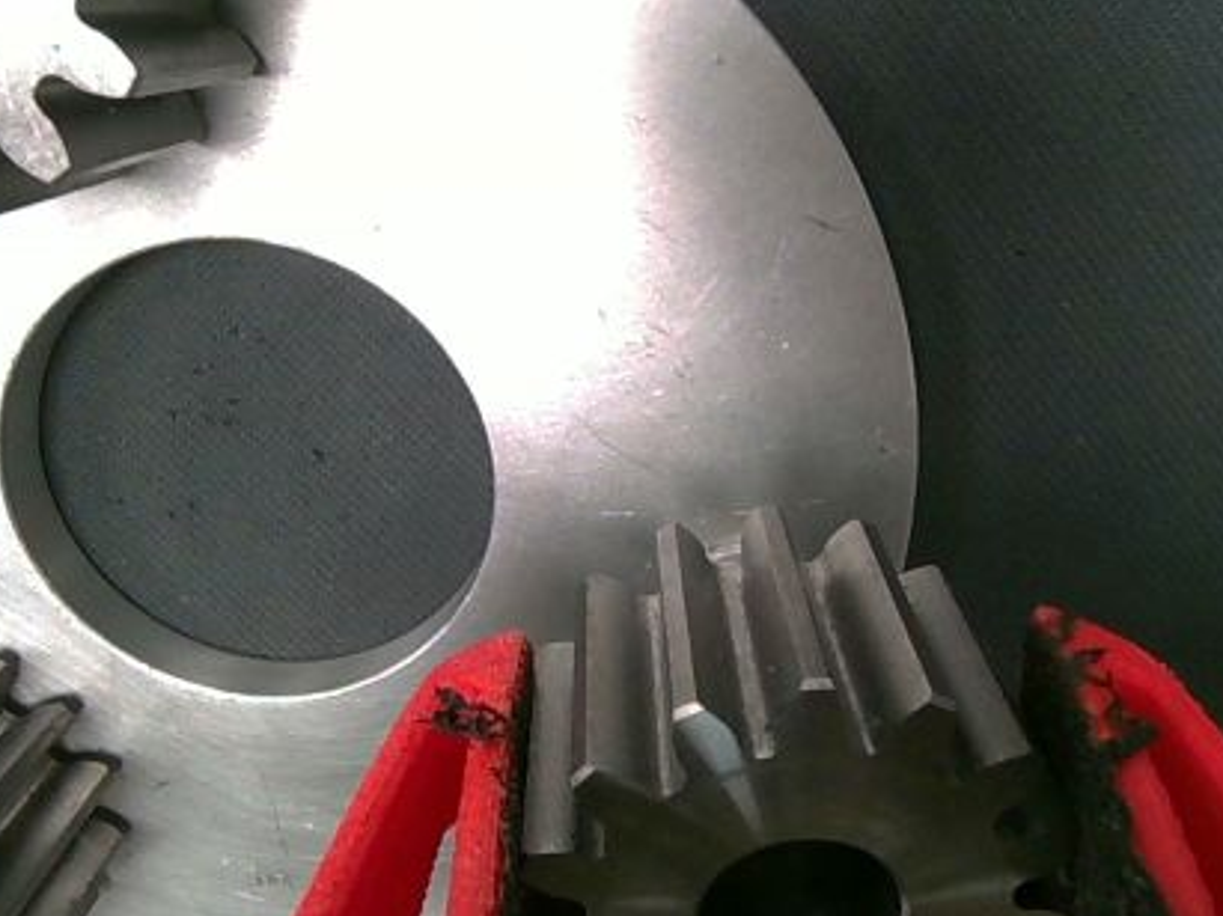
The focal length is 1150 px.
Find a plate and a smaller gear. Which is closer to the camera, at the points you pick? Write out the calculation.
Plate: at (671, 197), depth ≈ 11.0 cm
Smaller gear: at (790, 855), depth ≈ 9.0 cm
Compare the depths: 9.0 < 11.0
Closer to the camera: smaller gear
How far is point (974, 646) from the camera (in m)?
0.089
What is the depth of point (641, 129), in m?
0.108
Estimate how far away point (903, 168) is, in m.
0.115
